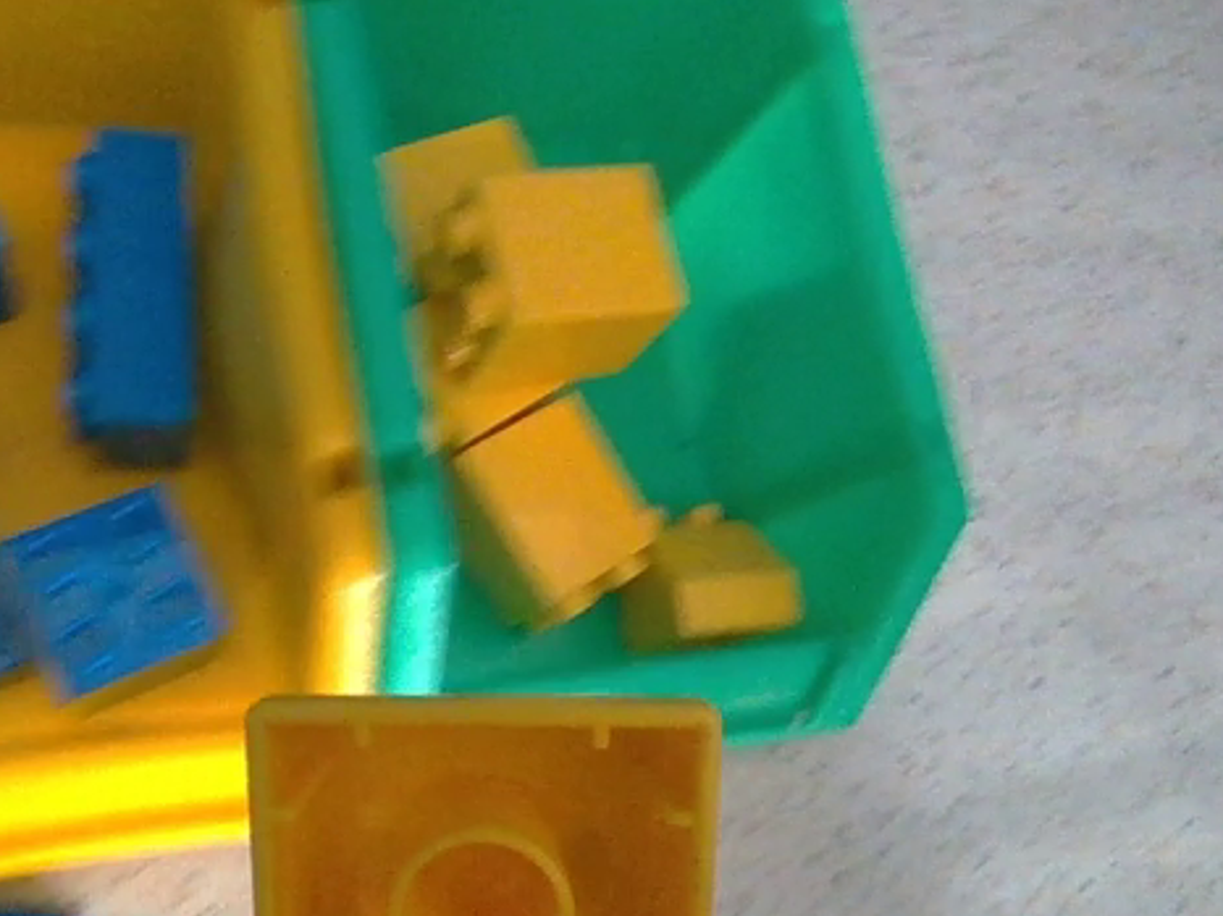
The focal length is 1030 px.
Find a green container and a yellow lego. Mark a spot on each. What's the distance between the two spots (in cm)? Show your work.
Green container: pixel (788, 402), depth: about 23.7 cm
Yellow lego: pixel (712, 586), depth: about 23.2 cm
Difference in the image plane: about 4.7 cm
Depth difference = 23.7 - 23.2 = 0.5 cm
Total distance = sqrt(difference in the image plane^2 + depth difference^2) = sqrt(4.7^2 + 0.5^2) = 4.7 cm
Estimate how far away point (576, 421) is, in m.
0.227
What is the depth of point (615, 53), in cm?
24.3
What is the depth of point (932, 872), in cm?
27.7
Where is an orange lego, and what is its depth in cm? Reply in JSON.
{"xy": [484, 875], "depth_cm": 7.6}
